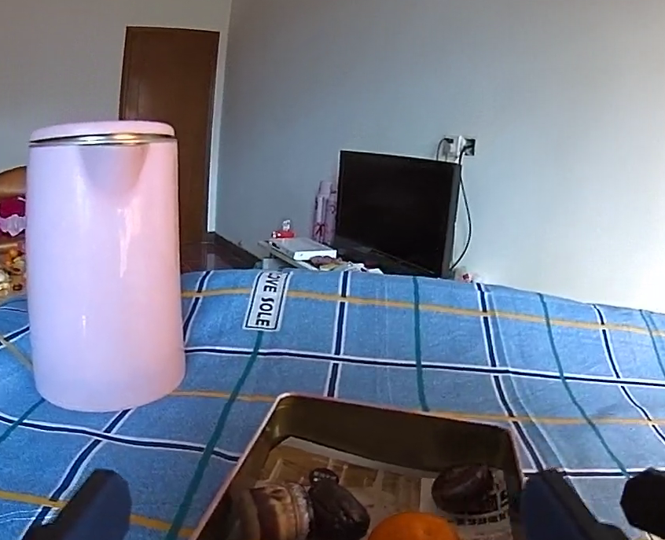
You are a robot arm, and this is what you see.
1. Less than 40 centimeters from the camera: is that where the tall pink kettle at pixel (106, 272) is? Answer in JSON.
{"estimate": true}
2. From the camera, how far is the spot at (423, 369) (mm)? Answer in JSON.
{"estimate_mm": 440}
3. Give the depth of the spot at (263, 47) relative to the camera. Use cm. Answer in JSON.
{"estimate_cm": 345.4}
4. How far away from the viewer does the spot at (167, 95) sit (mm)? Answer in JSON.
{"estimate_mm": 4030}
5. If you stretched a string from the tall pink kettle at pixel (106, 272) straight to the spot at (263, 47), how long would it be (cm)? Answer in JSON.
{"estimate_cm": 361.2}
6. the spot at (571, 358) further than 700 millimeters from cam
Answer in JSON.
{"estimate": false}
